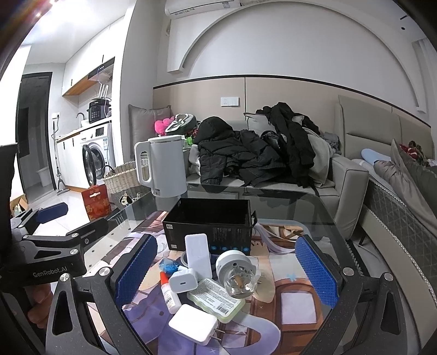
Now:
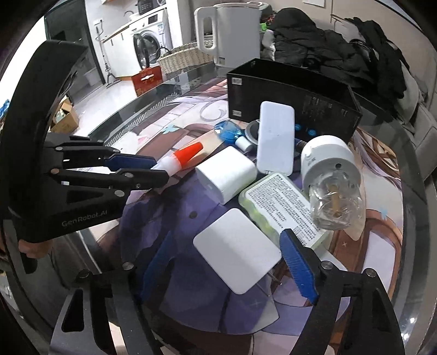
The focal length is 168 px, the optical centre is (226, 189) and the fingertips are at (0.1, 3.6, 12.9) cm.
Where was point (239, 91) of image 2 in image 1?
[172, 232]
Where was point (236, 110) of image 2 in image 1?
[173, 244]
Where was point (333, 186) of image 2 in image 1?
[235, 277]
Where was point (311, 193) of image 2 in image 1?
[225, 284]
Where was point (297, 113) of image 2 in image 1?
[210, 239]
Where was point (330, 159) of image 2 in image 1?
[228, 262]
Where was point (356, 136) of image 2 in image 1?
[263, 233]
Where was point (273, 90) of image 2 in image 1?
[192, 228]
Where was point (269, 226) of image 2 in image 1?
[205, 306]
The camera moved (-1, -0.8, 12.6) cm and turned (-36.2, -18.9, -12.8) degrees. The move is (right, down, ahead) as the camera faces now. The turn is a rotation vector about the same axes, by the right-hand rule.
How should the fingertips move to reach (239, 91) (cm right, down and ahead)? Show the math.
Match in image 1: (172, 232)
Lens distortion: too large to triangulate
Depth by eye ≈ 18.9 cm
Right of the camera ≈ 1.7 cm
Down from the camera ≈ -12.6 cm
Offset = (right, down, depth) − fingertips = (1.7, -12.6, 18.9) − (0.1, 3.6, 12.9) = (1.6, -16.2, 6.0) cm
Is that point where the fingertips would close? no
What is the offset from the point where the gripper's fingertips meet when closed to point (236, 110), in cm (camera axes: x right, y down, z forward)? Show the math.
Match in image 1: (173, 244)
Lens distortion: too large to triangulate
Depth by eye ≈ 21.7 cm
Right of the camera ≈ 1.5 cm
Down from the camera ≈ -11.1 cm
Offset = (right, down, depth) − fingertips = (1.5, -11.1, 21.7) − (0.1, 3.6, 12.9) = (1.4, -14.7, 8.8) cm
Is that point where the fingertips would close? no
